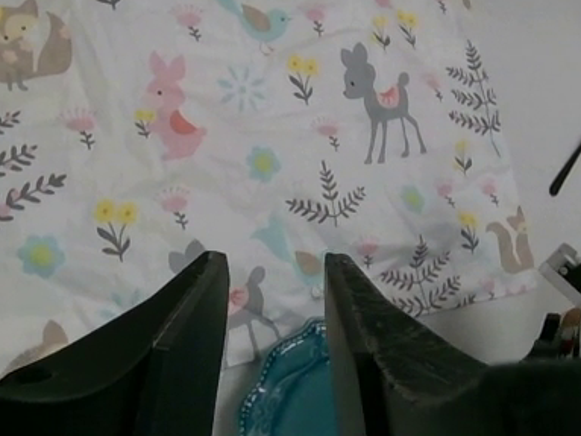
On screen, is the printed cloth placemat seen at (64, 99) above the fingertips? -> yep
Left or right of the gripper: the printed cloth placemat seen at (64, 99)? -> left
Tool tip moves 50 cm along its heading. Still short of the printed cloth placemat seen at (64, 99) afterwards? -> nope
